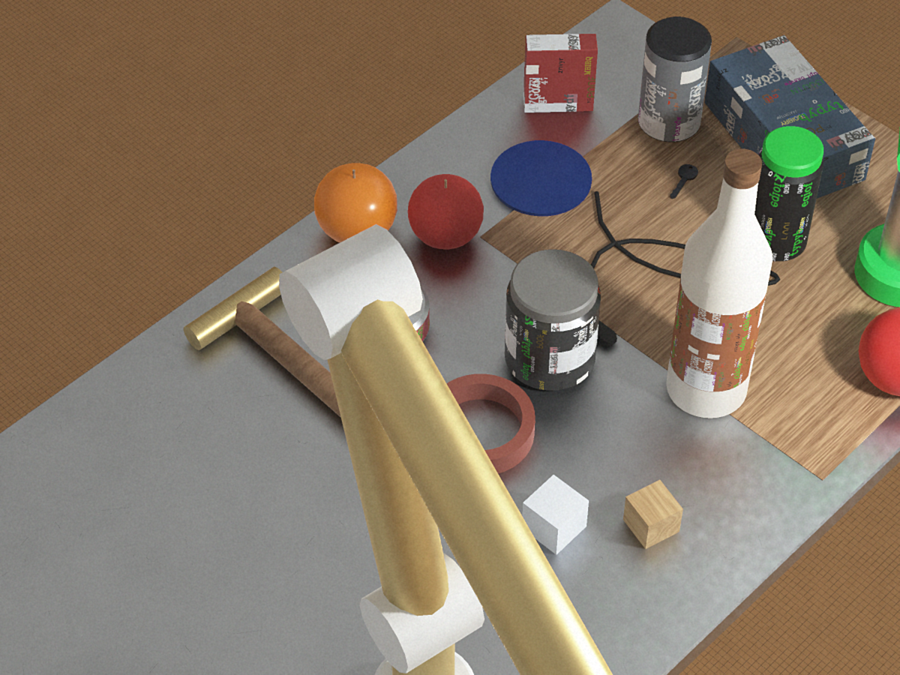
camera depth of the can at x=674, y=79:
1.94 m
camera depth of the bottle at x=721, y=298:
1.66 m
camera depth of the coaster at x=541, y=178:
1.98 m
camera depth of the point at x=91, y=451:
1.77 m
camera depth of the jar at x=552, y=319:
1.73 m
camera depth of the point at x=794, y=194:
1.83 m
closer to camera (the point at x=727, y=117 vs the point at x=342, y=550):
the point at x=342, y=550
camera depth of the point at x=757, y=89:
1.98 m
